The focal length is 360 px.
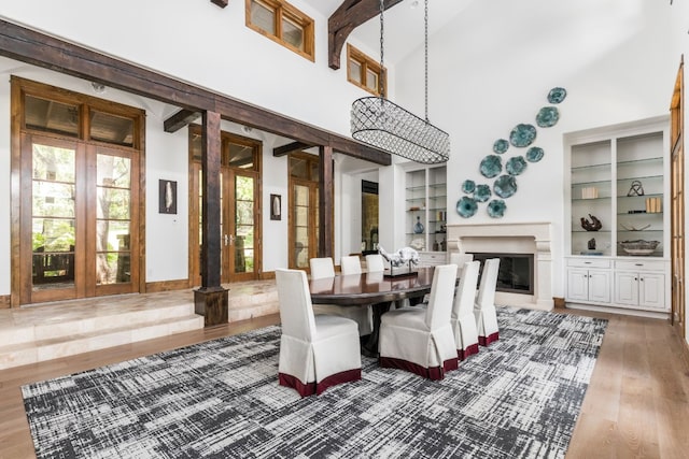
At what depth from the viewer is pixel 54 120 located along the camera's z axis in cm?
475

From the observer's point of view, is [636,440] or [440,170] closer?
[636,440]

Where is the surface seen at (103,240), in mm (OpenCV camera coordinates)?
(-3484, 156, 5164)

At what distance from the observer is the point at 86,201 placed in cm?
498

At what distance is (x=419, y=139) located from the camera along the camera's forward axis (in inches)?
158

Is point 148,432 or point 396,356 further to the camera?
point 396,356

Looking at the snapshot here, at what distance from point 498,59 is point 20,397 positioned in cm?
746

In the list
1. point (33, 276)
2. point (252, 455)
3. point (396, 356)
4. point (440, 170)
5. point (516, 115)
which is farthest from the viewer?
point (440, 170)

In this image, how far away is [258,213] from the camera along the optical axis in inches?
282

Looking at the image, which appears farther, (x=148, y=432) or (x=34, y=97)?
(x=34, y=97)

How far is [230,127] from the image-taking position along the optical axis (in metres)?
6.58

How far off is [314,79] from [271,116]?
47.1 inches

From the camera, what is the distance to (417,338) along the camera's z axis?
2936 mm

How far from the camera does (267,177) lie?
7.32 m

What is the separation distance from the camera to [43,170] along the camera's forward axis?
15.1 ft

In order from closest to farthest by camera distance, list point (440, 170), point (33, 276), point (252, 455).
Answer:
point (252, 455)
point (33, 276)
point (440, 170)

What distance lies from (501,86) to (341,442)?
243 inches

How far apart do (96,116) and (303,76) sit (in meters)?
3.07

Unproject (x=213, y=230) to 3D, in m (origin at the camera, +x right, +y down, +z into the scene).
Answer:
(-1.63, 0.01, 4.45)

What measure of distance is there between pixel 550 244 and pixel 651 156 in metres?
1.89

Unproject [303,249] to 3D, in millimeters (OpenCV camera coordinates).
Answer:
(-942, 465, 8102)

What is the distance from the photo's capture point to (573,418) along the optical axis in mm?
2262

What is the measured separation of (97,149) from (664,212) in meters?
8.06
